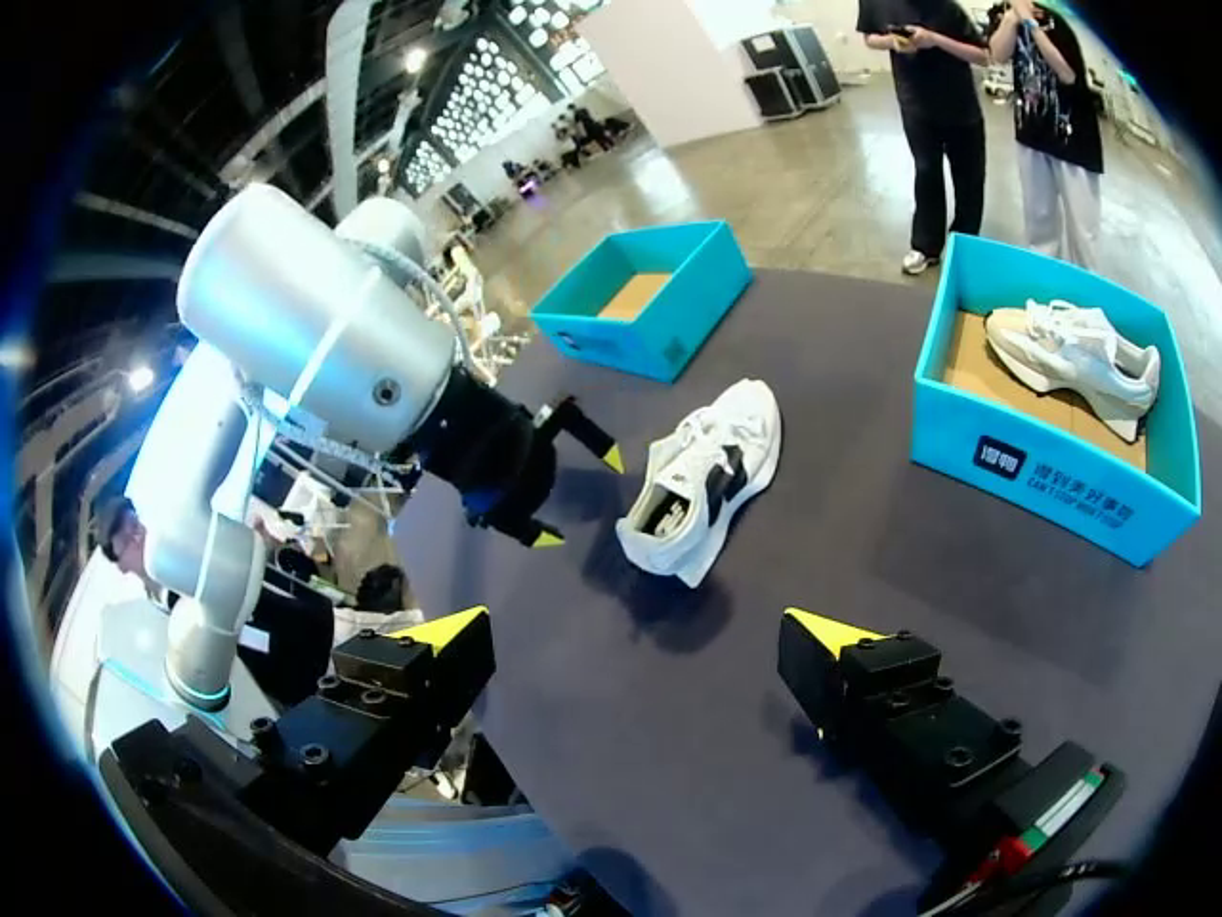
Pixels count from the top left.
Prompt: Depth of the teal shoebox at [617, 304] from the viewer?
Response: About 91.4 cm.

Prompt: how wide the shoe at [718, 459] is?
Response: About 12.9 cm.

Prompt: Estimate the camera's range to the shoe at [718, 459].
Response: About 44.6 cm.

